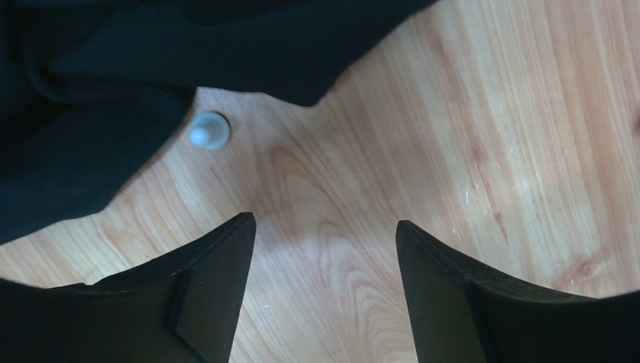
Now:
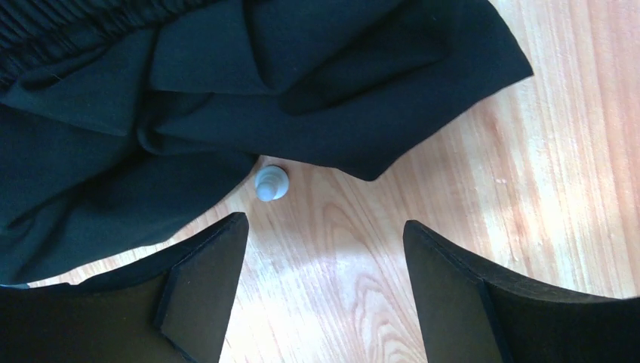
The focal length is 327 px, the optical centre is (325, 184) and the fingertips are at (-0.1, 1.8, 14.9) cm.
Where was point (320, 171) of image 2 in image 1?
[258, 110]
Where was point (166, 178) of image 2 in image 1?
[83, 133]
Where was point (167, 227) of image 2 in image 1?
[95, 190]
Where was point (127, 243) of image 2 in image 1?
[52, 215]
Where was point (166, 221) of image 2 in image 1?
[93, 184]
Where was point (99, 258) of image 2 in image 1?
[22, 235]
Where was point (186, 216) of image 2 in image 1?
[116, 176]
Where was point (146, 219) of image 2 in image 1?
[69, 185]
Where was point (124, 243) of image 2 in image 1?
[49, 215]
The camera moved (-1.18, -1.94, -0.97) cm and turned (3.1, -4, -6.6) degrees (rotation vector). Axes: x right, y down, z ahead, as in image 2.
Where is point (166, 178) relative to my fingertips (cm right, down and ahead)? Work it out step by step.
Match in image 1: (83, 133)
Lens distortion: small
Without the rotation = (83, 133) rotated by (-3.1, 4, 6.6) degrees = (124, 128)
Parallax in y = 128 - 178 = -50 px
Pixels from centre = 128 - 184 = -56 px
Depth = (focal length × move down - pixels from centre × move ahead) / parallax = (327 × (-1.94) - (-56) × (-0.97)) / (-50) = (-634.38 - 54.32) / (-50) = -688.7 / (-50) = 13.8 cm
Right of the camera = (x - centre x) × depth / focal length = (166 - 325) × 13.8 / 327 = -6.7 cm
Down from the camera = (y - centre y) × depth / focal length = (178 - 184) × 13.8 / 327 = -0.3 cm
Offset = (right, down, depth) - fingertips = (-6.7, -0.3, 13.8) - (-0.1, 1.8, 14.9) = (-6.6, -2.1, -1.1) cm
Between the fingers? no
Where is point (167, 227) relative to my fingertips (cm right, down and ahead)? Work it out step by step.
Match in image 1: (95, 190)
Lens distortion: small
Without the rotation = (95, 190) rotated by (-3.1, 4, 6.6) degrees = (127, 183)
Parallax in y = 183 - 227 = -44 px
Pixels from centre = 183 - 184 = -1 px
Depth = (focal length × move down - pixels from centre × move ahead) / parallax = (327 × (-1.94) - (-1) × (-0.97)) / (-44) = (-634.38 - 0.97) / (-44) = -635.35 / (-44) = 14.4 cm
Right of the camera = (x - centre x) × depth / focal length = (167 - 325) × 14.4 / 327 = -7.0 cm
Down from the camera = (y - centre y) × depth / focal length = (227 - 184) × 14.4 / 327 = 1.9 cm
Offset = (right, down, depth) - fingertips = (-7.0, 1.9, 14.4) - (-0.1, 1.8, 14.9) = (-6.9, 0.1, -0.5) cm
Between the fingers? no
